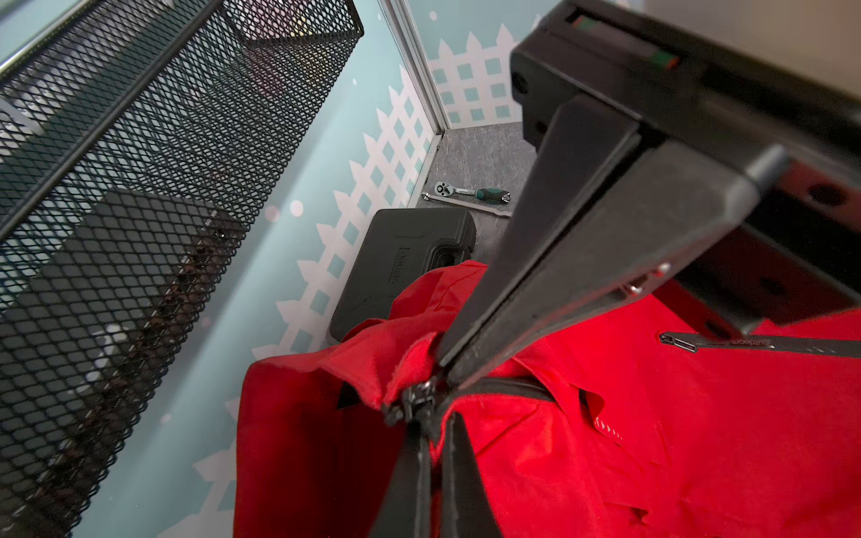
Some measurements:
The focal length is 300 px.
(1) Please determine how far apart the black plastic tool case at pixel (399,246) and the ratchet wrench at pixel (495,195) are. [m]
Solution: 0.193
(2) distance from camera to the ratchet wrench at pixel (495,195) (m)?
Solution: 0.540
